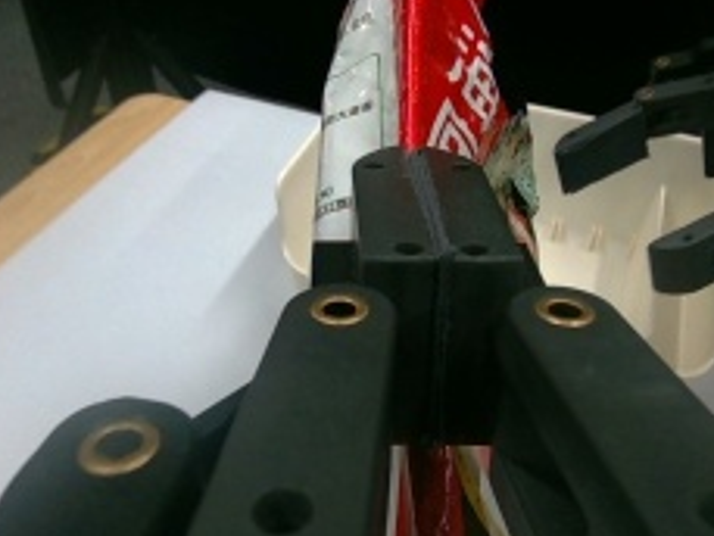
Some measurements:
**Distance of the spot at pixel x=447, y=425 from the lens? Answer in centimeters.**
9 centimeters

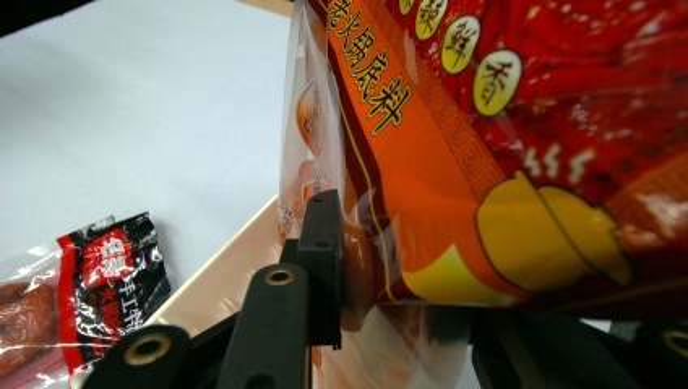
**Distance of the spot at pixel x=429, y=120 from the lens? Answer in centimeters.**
6 centimeters

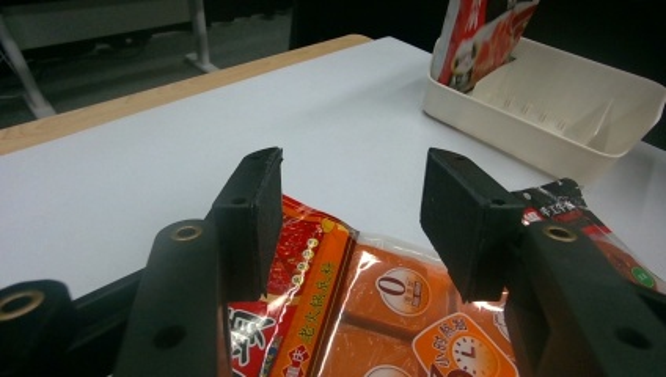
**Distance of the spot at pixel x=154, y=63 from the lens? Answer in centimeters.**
180 centimeters

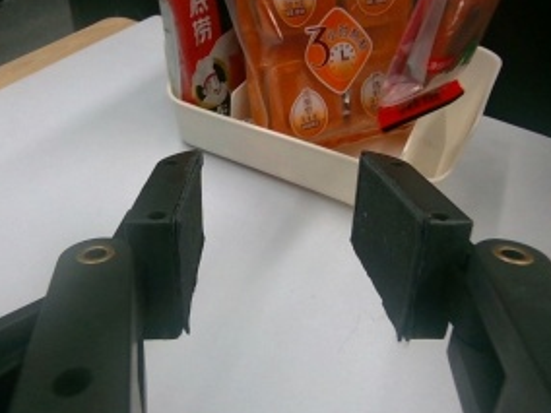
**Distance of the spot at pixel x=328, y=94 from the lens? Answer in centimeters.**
32 centimeters

